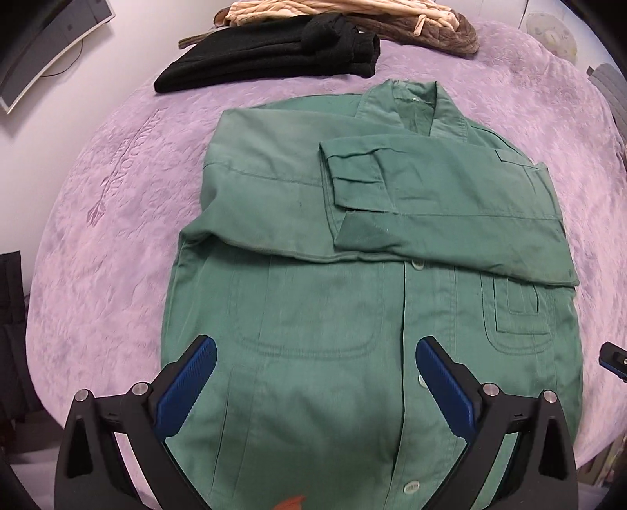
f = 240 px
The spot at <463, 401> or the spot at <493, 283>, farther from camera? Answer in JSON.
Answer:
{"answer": "spot at <493, 283>"}
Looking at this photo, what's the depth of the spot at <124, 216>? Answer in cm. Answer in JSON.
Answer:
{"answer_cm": 24.9}
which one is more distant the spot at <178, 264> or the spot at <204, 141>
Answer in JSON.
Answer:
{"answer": "spot at <204, 141>"}
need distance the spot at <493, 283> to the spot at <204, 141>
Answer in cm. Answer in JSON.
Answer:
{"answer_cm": 39.5}
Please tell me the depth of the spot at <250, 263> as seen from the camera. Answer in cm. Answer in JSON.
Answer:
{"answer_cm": 21.9}
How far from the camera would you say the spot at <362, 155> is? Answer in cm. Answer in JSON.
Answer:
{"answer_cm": 23.7}
